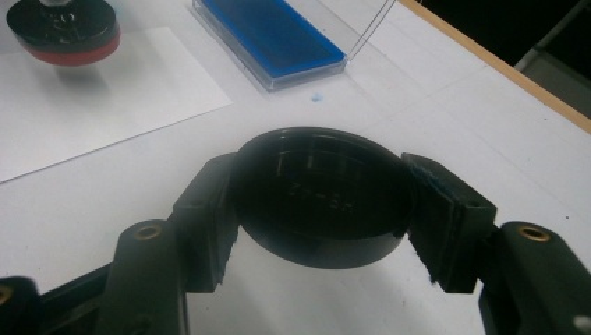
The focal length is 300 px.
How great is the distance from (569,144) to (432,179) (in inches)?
13.66

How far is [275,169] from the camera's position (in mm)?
93

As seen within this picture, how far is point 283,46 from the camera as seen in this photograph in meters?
0.26

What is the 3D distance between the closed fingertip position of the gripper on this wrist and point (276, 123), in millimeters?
122

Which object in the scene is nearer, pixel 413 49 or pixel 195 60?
pixel 195 60

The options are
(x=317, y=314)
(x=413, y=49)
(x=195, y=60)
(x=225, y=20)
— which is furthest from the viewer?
(x=413, y=49)

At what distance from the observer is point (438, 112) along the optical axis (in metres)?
0.29

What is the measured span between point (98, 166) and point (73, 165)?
0.01 meters

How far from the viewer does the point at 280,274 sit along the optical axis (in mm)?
159

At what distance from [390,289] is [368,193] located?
108 mm

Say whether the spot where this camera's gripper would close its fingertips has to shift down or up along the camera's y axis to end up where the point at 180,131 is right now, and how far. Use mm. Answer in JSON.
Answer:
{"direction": "up", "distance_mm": 30}

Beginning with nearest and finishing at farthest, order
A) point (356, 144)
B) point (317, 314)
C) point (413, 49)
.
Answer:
point (356, 144)
point (317, 314)
point (413, 49)

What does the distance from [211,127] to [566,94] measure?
5.651ft

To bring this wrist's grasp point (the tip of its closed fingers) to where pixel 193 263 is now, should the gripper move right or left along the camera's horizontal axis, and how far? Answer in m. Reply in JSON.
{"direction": "left", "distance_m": 0.031}

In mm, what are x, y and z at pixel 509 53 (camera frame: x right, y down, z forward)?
(1019, -538, 1427)

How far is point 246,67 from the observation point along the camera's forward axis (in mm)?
257

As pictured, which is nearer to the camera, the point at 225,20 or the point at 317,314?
the point at 317,314

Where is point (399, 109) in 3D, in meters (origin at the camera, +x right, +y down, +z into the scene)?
(0.095, -0.053, 0.277)

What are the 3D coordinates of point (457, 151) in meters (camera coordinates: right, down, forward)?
(0.140, -0.014, 0.260)

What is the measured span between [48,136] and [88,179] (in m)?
0.04

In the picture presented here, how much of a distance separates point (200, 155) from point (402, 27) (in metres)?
0.33

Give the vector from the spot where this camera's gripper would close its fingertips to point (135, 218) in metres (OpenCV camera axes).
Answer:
(-0.092, 0.020, 0.046)

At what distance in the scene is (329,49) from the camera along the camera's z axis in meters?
0.28

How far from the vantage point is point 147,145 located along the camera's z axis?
0.19 metres

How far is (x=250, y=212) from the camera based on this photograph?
0.242 feet

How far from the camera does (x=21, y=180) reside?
156 millimetres
